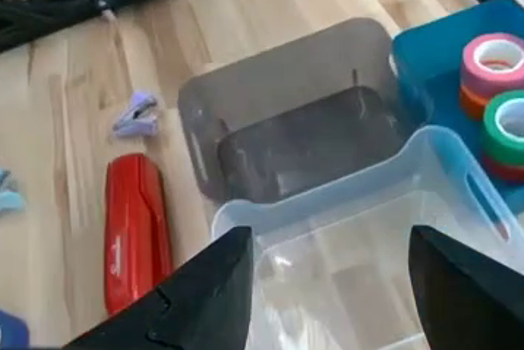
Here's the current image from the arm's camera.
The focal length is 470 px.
In the image, does the pink tape roll near (499, 57) appear up or down from the green tape roll near (521, 123)?

Up.

Can you tell me which way the gripper should slide sideways to line up with the green tape roll near (521, 123)?

Right.

Which way do we move the pink tape roll near (499, 57) to line it up with the gripper, right or left in the photo?

Left.

Does a forward translation of 45 centimetres carry the gripper's fingertips past the point level with the green tape roll near (521, 123)?

Yes.

